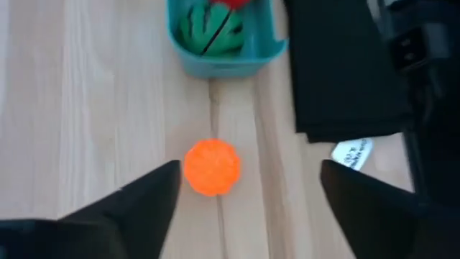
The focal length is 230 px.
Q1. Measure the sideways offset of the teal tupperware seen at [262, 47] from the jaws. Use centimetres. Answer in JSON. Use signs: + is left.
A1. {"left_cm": -2.2}

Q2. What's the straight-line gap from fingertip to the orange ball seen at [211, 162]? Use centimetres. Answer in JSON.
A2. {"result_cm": 9.3}

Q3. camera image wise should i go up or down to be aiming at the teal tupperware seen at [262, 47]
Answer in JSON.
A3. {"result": "up"}

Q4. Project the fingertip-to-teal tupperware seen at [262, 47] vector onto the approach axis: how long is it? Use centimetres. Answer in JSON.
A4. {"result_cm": 16.2}

